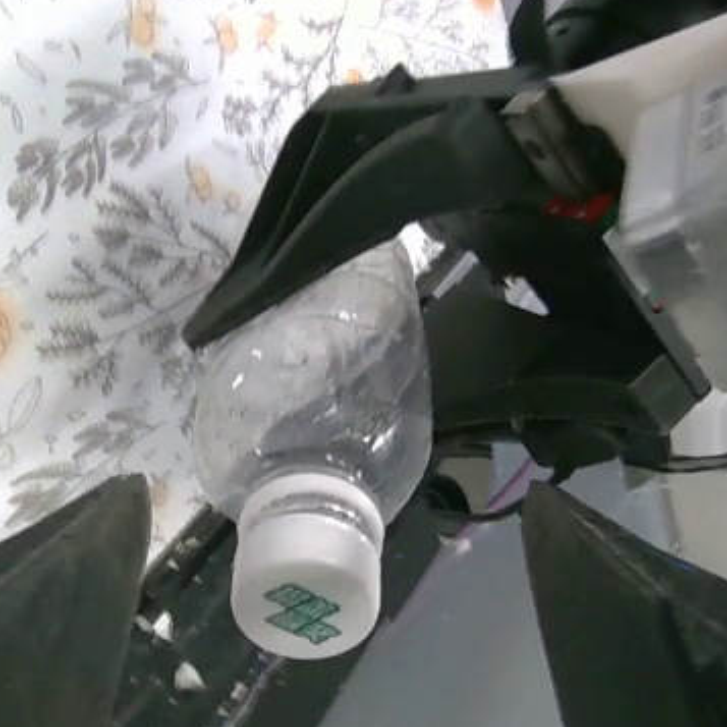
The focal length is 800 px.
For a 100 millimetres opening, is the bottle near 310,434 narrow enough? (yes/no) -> Yes
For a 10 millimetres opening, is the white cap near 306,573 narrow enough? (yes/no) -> No
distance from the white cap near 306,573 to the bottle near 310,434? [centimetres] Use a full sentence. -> The actual distance between the white cap near 306,573 and the bottle near 310,434 is close to 3.6 centimetres.
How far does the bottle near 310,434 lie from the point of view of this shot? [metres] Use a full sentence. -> Seen from the camera, the bottle near 310,434 lies at a depth of 0.176 metres.
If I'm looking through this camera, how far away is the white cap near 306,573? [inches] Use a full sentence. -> The white cap near 306,573 has a depth from the camera of 5.9 inches.
